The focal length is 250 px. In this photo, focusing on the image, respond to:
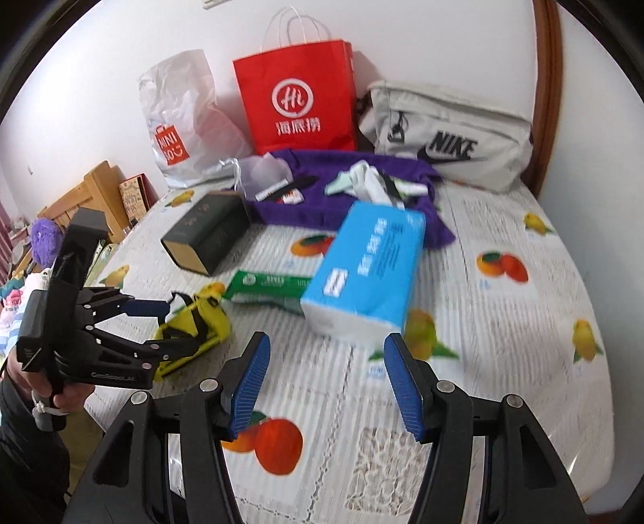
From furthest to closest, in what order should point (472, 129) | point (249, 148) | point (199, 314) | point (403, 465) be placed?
point (249, 148) > point (472, 129) > point (199, 314) > point (403, 465)

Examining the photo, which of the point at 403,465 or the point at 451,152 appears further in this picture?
the point at 451,152

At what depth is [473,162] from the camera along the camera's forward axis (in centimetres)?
36.8

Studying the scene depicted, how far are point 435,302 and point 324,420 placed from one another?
0.166 meters

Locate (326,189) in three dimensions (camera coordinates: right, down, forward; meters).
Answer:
(-0.001, -0.141, 0.399)

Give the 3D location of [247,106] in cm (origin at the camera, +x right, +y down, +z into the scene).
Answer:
(-17.2, -35.9, 42.4)

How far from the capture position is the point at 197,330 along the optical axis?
230 mm

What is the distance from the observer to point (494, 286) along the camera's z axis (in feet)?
0.829

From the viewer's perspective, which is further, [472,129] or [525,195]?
[525,195]

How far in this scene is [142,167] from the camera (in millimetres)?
672

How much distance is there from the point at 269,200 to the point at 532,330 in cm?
42.0

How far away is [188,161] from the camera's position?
44.5 centimetres

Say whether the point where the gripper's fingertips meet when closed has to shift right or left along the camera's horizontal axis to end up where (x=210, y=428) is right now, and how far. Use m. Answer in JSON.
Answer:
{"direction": "left", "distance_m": 0.035}

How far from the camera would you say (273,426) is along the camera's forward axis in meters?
0.183

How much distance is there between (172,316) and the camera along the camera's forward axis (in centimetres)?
27.2

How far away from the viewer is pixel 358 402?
192 mm

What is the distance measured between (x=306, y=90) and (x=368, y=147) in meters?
0.201

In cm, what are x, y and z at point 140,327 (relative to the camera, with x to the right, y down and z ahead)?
(-25.6, 7.3, 26.2)

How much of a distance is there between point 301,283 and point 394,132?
340 millimetres

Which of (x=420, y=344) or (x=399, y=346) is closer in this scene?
(x=399, y=346)

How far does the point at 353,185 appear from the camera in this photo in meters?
0.346

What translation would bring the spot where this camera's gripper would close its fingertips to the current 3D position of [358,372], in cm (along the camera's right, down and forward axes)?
(2.7, 5.2, 8.1)

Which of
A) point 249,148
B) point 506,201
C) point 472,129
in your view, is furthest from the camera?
point 249,148

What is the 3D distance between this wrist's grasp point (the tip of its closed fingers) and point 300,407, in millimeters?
105

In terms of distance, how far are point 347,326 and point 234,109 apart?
0.622 metres

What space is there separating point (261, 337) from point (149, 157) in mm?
916

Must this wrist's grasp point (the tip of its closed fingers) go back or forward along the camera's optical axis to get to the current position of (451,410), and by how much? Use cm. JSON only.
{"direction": "back", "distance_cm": 6.7}
